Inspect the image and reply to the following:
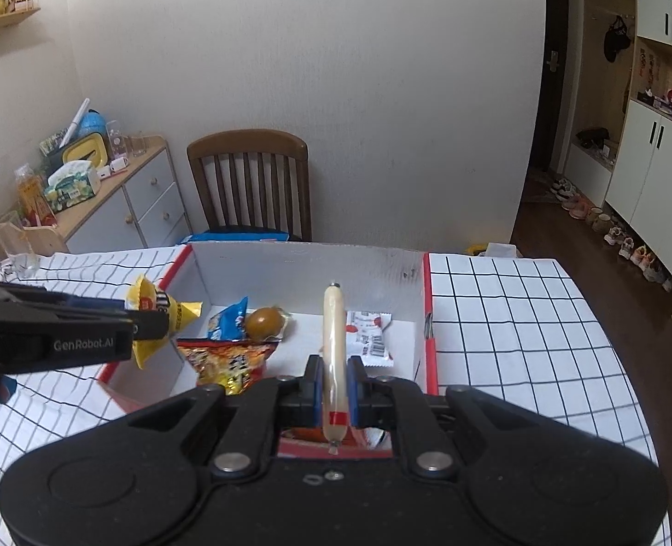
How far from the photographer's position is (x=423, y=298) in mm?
305

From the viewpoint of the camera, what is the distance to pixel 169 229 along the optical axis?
1078 millimetres

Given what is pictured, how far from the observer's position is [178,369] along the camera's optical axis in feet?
1.164

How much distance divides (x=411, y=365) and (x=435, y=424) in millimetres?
302

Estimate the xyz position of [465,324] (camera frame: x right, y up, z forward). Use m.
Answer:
(0.160, -0.062, 0.400)

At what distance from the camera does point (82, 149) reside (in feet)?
2.539

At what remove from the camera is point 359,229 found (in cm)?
124.9

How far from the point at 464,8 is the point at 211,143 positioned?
0.896 metres

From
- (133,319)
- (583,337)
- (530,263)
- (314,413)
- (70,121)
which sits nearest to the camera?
(314,413)

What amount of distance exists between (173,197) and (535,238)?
1.925 metres

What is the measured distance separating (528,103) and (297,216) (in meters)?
0.874

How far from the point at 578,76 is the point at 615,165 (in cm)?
79.5

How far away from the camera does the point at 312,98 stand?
950mm

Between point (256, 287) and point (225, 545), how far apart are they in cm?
38.1

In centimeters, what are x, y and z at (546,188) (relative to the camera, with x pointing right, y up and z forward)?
(164.4, 67.6, 226.6)

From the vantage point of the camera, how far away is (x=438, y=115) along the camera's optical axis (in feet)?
3.169

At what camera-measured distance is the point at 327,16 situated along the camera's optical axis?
779mm

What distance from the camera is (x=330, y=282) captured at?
386mm

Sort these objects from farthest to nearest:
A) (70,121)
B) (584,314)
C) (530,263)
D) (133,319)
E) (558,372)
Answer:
(70,121) → (530,263) → (584,314) → (558,372) → (133,319)

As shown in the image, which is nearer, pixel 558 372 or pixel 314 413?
pixel 314 413

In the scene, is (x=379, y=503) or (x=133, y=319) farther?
(x=133, y=319)

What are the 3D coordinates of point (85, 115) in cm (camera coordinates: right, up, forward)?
(-85.3, 54.5, 84.7)
